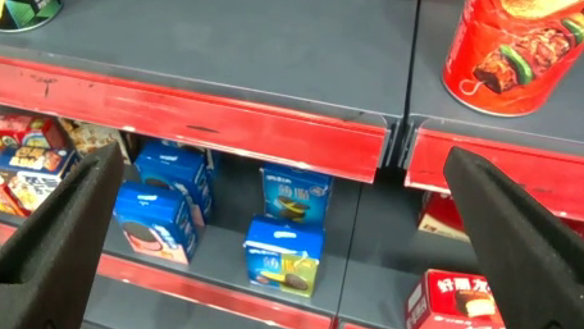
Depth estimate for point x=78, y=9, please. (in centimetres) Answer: 35 cm
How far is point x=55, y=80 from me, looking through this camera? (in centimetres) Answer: 30 cm
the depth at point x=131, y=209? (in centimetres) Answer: 56 cm
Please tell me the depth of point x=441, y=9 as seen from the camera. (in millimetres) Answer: 353 mm
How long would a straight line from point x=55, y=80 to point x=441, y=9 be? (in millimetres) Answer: 308 mm
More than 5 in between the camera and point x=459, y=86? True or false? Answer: true
